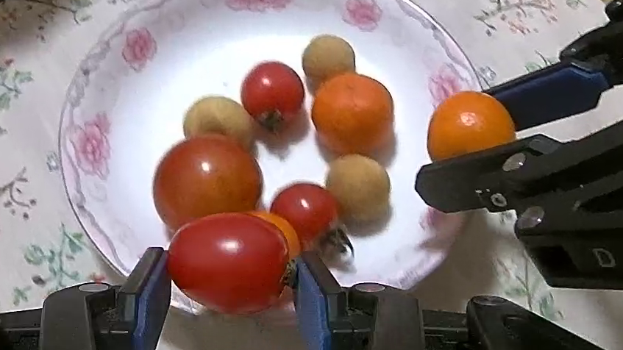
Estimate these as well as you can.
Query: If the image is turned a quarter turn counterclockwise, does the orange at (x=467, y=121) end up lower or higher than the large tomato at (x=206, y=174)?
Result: Higher.
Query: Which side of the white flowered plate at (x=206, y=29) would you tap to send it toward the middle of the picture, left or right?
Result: Left.
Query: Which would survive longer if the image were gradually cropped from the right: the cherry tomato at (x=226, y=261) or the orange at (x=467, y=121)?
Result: The cherry tomato.
